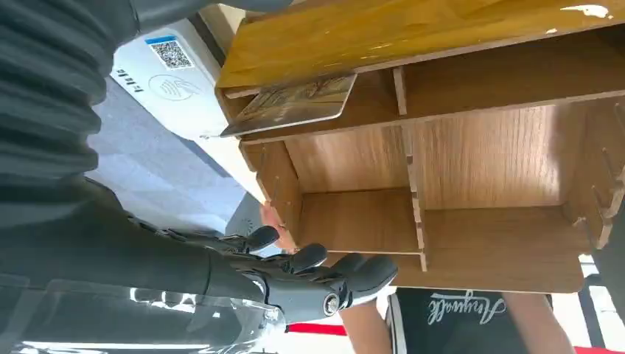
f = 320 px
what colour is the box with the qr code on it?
white with a blue strip

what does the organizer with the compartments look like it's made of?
it looks like it's made of wood.

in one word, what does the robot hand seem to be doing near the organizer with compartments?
reaching

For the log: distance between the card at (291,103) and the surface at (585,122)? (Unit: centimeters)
roughly 17.9 centimetres

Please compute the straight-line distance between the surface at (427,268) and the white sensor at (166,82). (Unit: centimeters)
roughly 24.3 centimetres

